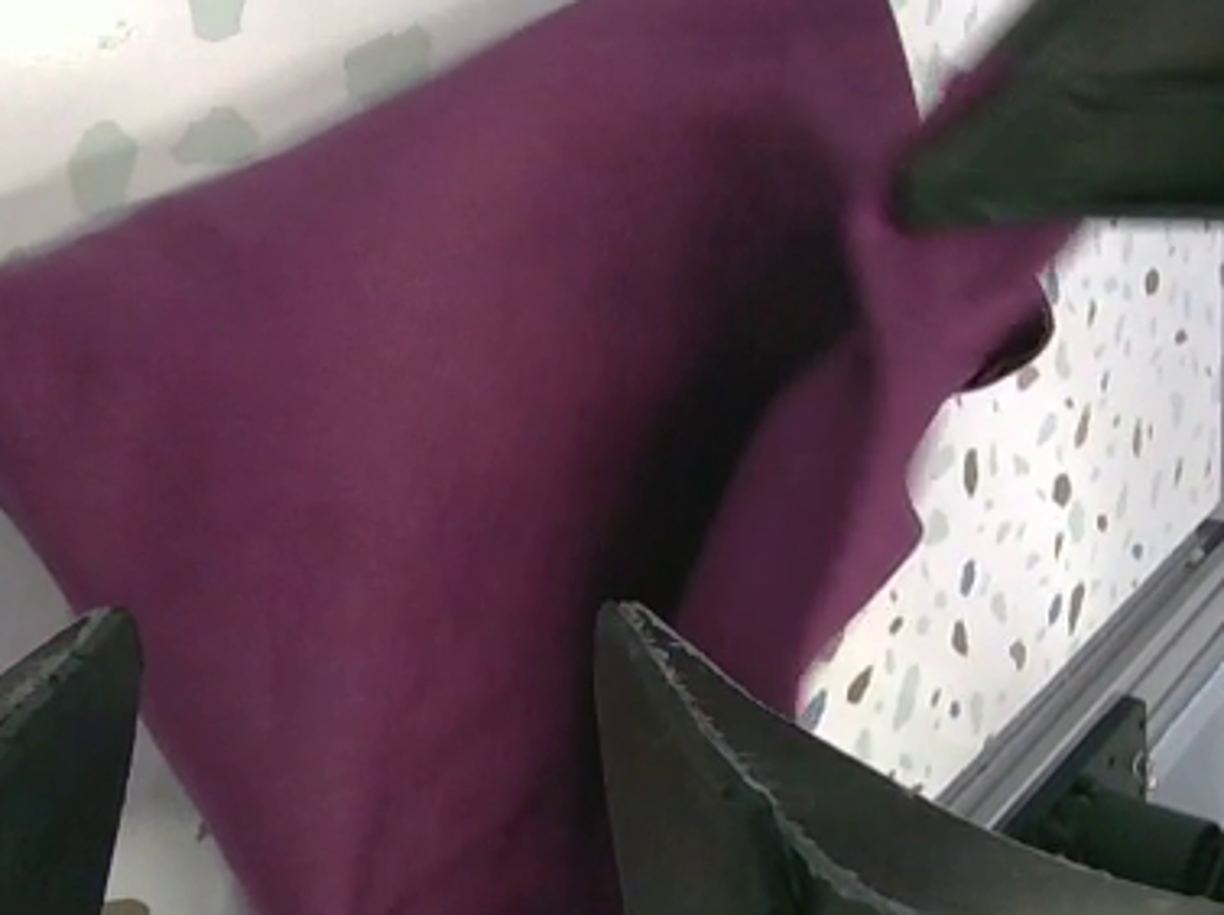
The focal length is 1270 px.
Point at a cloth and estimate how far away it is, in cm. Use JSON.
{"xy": [582, 329], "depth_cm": 25.5}
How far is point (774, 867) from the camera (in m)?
0.080
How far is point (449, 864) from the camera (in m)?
0.228
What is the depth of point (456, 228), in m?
0.242
